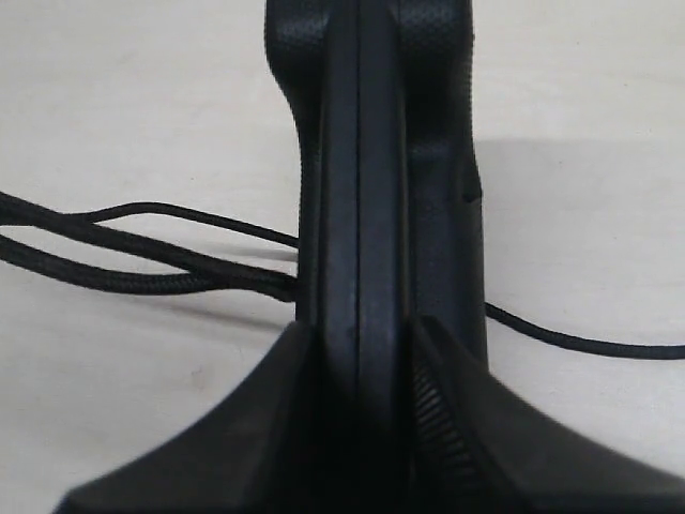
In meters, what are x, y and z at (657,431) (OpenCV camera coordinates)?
(0.162, 0.101, 0.273)

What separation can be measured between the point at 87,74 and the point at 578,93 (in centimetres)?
40.8

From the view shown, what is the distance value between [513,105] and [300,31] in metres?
0.24

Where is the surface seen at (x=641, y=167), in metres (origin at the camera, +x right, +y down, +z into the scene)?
(0.178, -0.039, 0.316)

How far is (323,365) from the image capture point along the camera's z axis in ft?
0.35

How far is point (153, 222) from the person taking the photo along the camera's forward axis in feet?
1.33

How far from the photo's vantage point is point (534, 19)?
36.7cm

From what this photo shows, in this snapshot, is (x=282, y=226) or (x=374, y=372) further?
(x=282, y=226)

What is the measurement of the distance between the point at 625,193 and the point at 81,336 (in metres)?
0.38

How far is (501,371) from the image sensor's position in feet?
0.99

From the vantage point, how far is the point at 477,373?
8.8 cm

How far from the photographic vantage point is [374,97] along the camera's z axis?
130 millimetres

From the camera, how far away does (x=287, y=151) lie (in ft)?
1.28

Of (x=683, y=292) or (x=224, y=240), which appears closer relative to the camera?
(x=683, y=292)

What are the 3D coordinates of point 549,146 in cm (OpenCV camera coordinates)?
(13.2, -5.5, 33.5)

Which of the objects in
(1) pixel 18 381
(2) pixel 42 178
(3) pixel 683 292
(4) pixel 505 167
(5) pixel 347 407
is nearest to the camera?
(5) pixel 347 407

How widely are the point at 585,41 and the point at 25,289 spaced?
0.45m

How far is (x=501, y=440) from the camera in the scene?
66 millimetres

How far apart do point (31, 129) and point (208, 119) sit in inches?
7.08

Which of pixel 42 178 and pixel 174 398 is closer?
pixel 174 398

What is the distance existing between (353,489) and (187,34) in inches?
17.30

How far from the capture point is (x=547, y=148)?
33.5 centimetres

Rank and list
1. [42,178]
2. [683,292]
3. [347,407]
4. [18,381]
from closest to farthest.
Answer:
[347,407]
[683,292]
[18,381]
[42,178]
